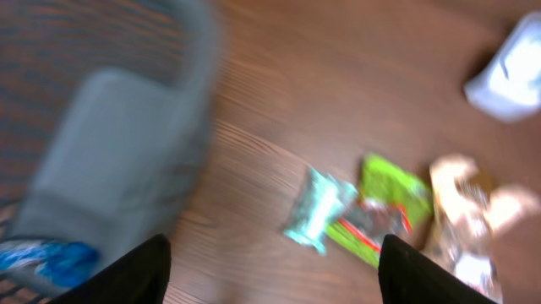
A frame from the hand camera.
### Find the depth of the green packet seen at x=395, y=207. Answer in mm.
435 mm

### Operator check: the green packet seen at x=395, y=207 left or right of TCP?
Right

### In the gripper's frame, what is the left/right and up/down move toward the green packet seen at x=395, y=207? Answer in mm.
Right by 197 mm, down by 197 mm

